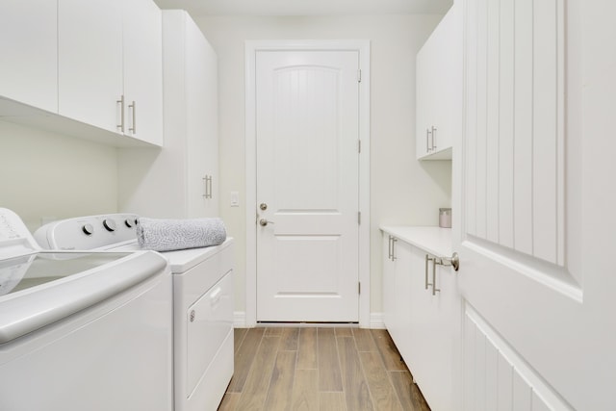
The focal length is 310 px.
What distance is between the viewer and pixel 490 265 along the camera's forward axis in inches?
30.2

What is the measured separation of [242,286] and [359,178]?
1.30 metres

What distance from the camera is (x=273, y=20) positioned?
8.16 feet

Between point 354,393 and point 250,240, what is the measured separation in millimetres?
1325

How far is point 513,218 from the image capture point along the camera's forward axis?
2.17 feet

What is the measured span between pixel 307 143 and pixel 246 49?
2.94ft

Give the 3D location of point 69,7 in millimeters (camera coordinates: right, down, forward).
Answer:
(-871, -725, 1132)

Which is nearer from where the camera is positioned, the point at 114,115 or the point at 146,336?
the point at 146,336

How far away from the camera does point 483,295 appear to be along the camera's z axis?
0.81m

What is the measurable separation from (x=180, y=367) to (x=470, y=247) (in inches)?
40.9

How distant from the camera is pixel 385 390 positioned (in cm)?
169

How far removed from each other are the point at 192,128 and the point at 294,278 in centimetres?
137

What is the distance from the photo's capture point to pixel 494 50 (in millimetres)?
745

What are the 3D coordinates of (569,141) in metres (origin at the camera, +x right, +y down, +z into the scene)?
(0.42, -0.10, 0.50)

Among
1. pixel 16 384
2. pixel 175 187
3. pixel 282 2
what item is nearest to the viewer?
pixel 16 384

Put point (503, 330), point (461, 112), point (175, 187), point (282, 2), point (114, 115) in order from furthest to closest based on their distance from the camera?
point (282, 2)
point (175, 187)
point (114, 115)
point (461, 112)
point (503, 330)

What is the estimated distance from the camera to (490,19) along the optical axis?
2.52 ft

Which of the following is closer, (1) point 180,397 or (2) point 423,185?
(1) point 180,397

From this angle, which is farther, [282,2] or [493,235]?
[282,2]

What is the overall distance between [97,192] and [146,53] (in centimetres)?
82

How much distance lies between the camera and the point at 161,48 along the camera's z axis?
72.8 inches

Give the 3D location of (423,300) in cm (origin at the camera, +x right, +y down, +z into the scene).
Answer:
(58, 48, 155)

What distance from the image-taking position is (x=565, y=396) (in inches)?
19.6
